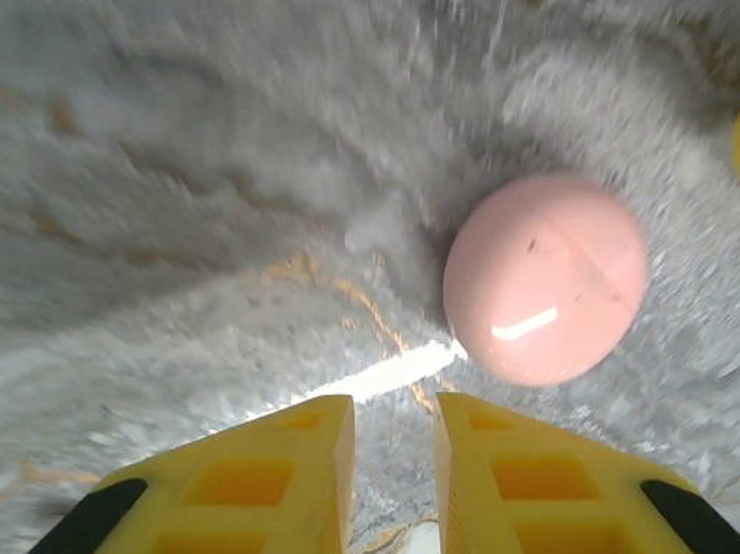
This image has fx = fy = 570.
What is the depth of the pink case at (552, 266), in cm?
12.4
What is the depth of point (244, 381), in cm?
12.1
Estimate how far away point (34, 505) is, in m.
0.110
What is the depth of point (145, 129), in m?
0.102
